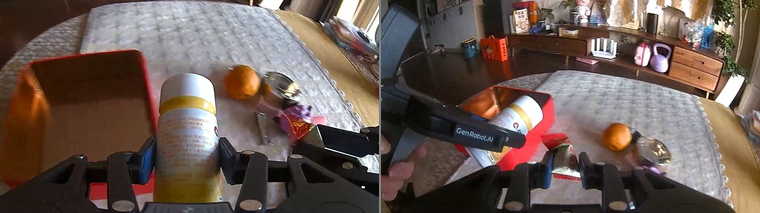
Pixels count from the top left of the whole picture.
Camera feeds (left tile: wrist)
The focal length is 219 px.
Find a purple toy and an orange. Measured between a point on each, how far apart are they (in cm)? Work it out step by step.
Purple toy: at (297, 114), depth ≈ 28.9 cm
Orange: at (242, 82), depth ≈ 31.9 cm
Offset in the image plane ≈ 9.2 cm
Depth offset = 31.9 - 28.9 = 3.0 cm
Straight-line distance = sqrt(offset in the image plane^2 + depth offset^2) = sqrt(9.2^2 + 3.0^2) = 9.7 cm
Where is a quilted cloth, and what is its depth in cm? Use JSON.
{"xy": [190, 36], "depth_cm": 45.9}
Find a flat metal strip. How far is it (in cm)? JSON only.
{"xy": [264, 128], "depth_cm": 31.6}
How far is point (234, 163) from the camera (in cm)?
10.1
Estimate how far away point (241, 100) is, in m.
0.354
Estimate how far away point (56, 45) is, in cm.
39.4
